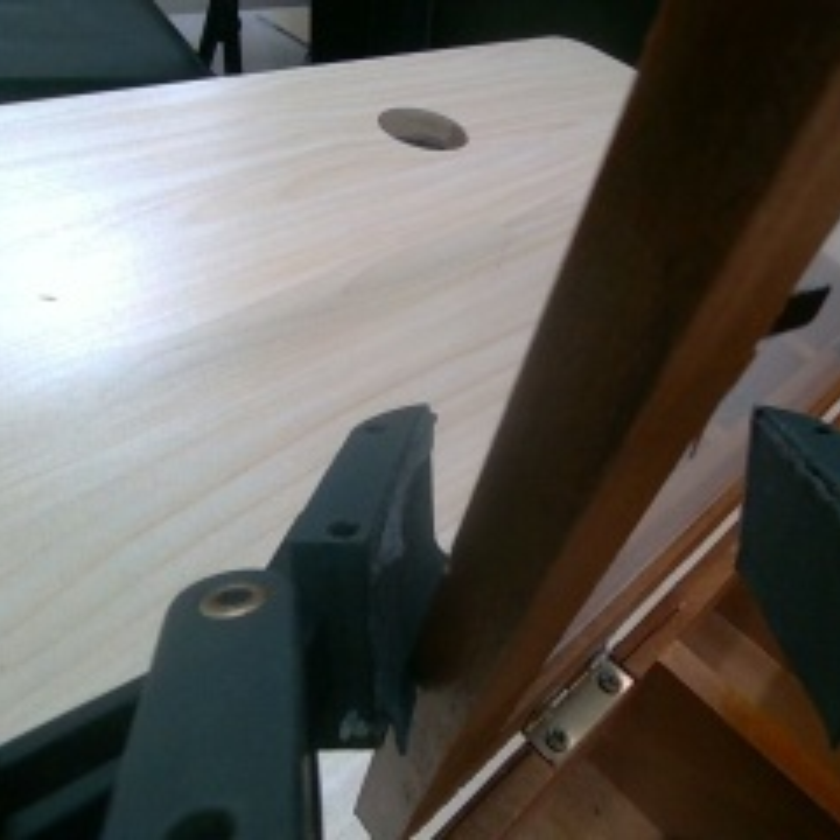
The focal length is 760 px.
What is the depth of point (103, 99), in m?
0.35
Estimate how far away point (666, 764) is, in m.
0.16
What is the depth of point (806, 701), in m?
0.21
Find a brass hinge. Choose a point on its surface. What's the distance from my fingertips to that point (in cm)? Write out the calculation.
Where the fingertips would meet: pixel (579, 470), depth ≈ 11.4 cm
Brass hinge: pixel (572, 712), depth ≈ 14.1 cm
Ahead = object depth - fingertip depth = 14.1 - 11.4 = 2.7 cm
Right of the fingertips ≈ 0.1 cm
Down from the fingertips ≈ 4.7 cm
Straight-line distance = sqrt(ahead^2 + right^2 + down^2) = sqrt(2.7^2 + 0.1^2 + 4.7^2) = 5.4 cm
